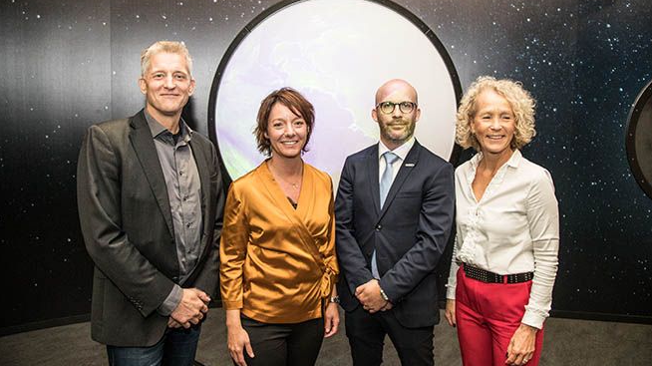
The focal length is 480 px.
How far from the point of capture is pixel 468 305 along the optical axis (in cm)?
184

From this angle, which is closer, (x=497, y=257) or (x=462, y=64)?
(x=497, y=257)

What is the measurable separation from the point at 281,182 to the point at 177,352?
79cm

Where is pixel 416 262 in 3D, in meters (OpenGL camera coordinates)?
(0.35, -0.31, -1.83)

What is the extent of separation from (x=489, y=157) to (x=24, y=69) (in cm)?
259

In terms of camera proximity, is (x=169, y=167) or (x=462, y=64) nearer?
(x=169, y=167)

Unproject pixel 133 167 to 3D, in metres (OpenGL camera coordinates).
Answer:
(-0.67, 0.05, -1.65)

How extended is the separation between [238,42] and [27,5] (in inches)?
46.9

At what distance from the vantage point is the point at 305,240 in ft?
5.54

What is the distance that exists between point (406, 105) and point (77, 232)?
216 centimetres

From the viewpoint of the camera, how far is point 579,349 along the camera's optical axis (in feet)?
9.30

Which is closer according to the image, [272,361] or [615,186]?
[272,361]

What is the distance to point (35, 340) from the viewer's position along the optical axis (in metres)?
2.75

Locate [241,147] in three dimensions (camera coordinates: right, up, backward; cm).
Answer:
(-53, 22, -298)

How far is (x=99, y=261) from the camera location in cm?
161

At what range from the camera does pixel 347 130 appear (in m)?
2.94

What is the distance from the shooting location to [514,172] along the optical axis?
1780mm

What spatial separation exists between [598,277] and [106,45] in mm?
3290

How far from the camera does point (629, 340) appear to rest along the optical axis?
2.84m

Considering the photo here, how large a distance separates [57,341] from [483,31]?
3.11m

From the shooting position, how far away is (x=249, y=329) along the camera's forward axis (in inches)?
67.2
